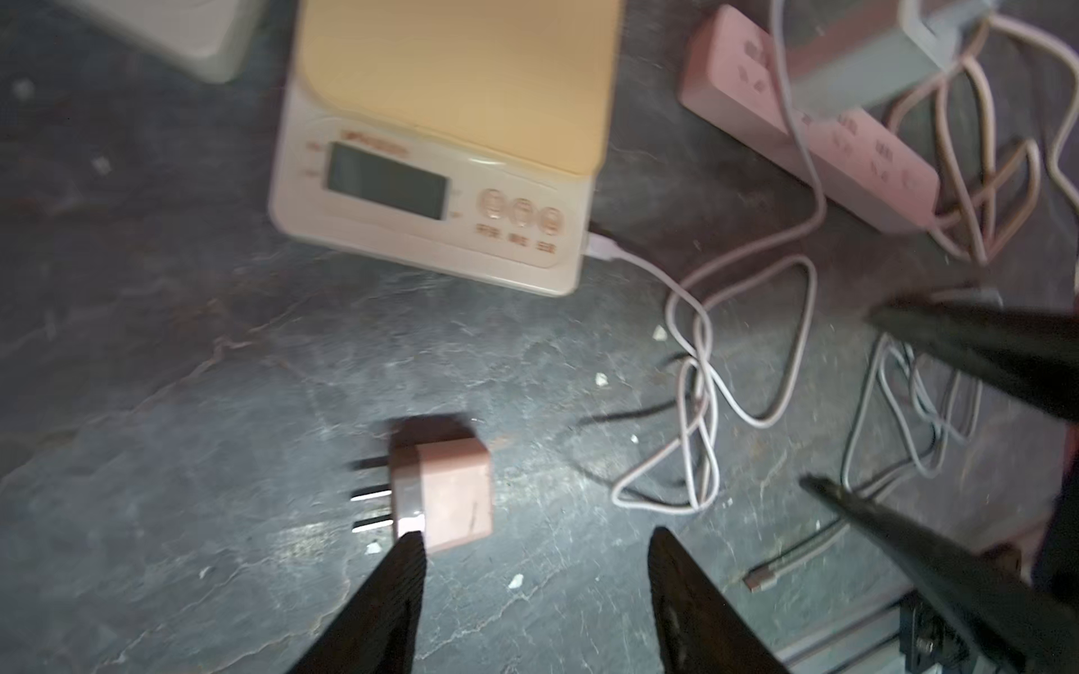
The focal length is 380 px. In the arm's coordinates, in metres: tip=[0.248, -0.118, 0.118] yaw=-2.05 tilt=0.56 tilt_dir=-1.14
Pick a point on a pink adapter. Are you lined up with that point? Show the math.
Pink adapter: at (447, 496)
Going straight down, the gripper lands at: (465, 439)
Gap right in the image ≈ -0.010 m
Gap up in the image ≈ -0.019 m
Image right, in the arm's axes = (cos(yaw), sin(yaw)) = (cos(-2.05), sin(-2.05)) = (-0.461, -0.887)
Image up, in the arm's axes = (-sin(yaw), cos(yaw)) = (0.887, -0.461)
Move = gap right × image right + gap up × image up = -0.010 × (-0.461, -0.887) + (-0.019) × (0.887, -0.461) = (-0.012, 0.018) m
New position = tip + move = (0.248, -0.118) + (-0.012, 0.018) = (0.236, -0.100) m
Distance to move = √((-0.012)² + 0.018²) = 0.022 m
Lined up (within 0.02 m)? 0.022 ≥ 0.02, so no
